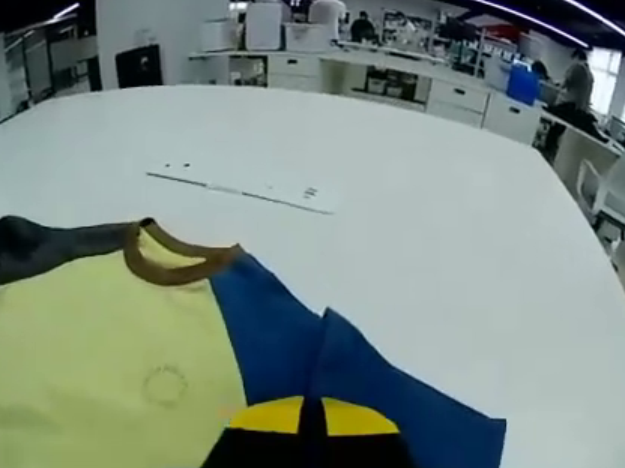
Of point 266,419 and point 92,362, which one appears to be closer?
point 266,419

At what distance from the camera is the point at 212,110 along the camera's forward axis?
708mm

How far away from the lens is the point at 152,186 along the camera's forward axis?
1.325ft

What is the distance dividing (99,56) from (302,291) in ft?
11.209

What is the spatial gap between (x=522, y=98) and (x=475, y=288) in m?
2.266

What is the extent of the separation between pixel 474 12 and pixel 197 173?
6251mm

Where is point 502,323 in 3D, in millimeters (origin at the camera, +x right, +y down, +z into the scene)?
(179, 82, 251)

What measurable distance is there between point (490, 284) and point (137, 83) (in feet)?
9.370

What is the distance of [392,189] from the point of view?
0.431m

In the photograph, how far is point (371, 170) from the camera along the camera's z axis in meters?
0.475

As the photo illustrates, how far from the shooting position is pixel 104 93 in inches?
41.18

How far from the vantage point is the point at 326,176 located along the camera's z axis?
448mm

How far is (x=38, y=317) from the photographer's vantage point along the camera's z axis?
20.6 centimetres

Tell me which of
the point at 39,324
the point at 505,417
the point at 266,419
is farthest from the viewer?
the point at 39,324

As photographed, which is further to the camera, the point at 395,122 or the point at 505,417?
the point at 395,122

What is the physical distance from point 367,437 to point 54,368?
246 millimetres

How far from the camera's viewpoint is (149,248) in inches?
11.40

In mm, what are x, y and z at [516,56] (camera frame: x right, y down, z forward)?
(3391, -3018, 3856)

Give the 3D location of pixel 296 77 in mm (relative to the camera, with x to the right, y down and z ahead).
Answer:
(-107, -1126, 2066)

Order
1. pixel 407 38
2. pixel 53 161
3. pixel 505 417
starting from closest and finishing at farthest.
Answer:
pixel 505 417 < pixel 53 161 < pixel 407 38

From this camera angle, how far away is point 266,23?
1930mm

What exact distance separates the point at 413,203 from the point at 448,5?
6159 millimetres

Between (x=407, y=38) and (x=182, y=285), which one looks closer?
(x=182, y=285)
